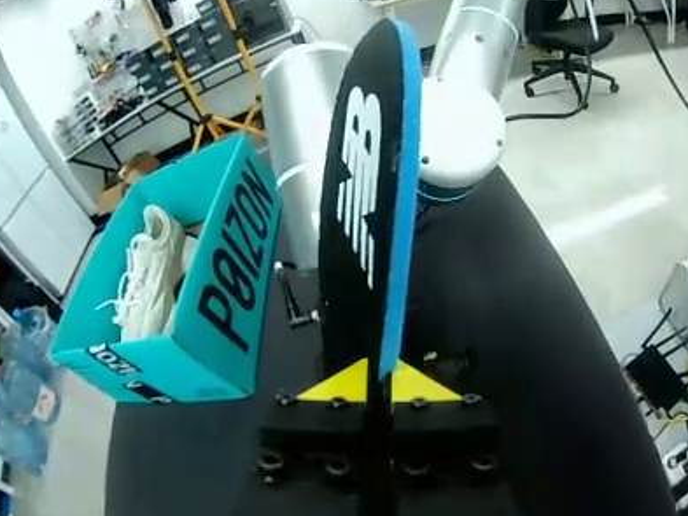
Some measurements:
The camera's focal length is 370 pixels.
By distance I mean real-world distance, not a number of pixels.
As the crow flies, point (666, 44) to point (118, 431) is 411 cm.
As the crow flies, point (562, 93) to point (464, 410) is 249 cm.
As the crow flies, point (657, 69) to point (543, 44) is 120 cm.
The difference in camera distance, point (562, 93) minus point (118, 431), is 141 cm.
With point (464, 410) set to zero depth, point (280, 182) sits at 21 cm.
From the lens, point (666, 44) is about 189 cm away.
